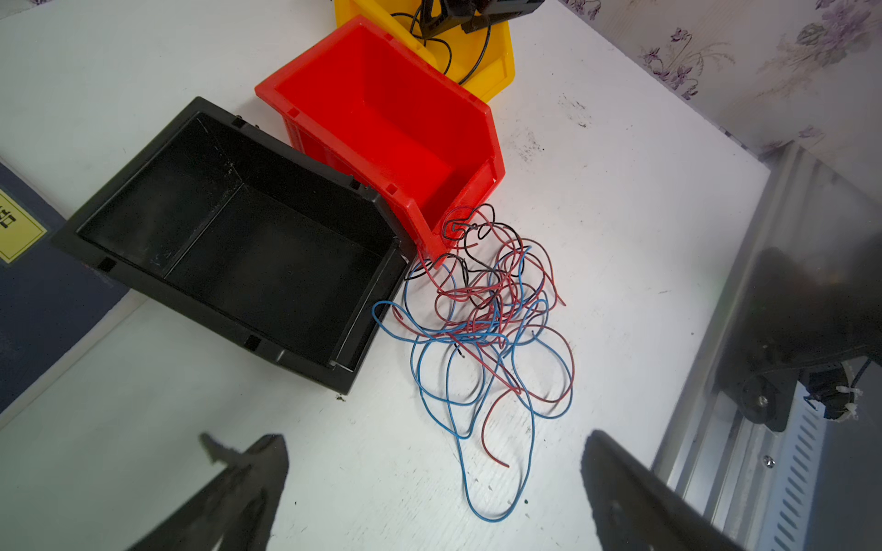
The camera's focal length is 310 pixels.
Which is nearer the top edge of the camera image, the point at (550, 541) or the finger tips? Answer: The finger tips
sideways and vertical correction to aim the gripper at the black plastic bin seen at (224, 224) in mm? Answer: left by 178, then up by 3
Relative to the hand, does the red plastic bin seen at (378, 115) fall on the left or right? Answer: left
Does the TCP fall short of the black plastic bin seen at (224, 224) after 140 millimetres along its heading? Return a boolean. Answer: True
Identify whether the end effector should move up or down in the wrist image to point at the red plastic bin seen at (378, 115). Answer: up
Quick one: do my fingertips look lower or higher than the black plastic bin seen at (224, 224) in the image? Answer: Lower
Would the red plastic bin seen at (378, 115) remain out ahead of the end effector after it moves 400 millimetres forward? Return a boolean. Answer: False
